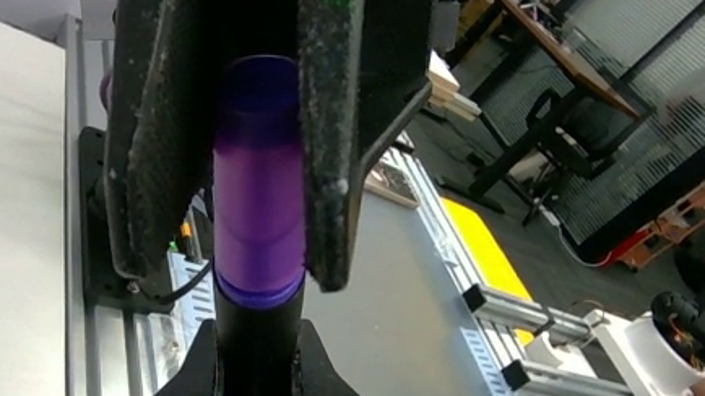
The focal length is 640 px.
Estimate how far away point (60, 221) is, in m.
0.498
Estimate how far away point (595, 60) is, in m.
4.270
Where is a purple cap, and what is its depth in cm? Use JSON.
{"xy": [259, 146], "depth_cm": 8.8}
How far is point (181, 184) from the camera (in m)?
0.074
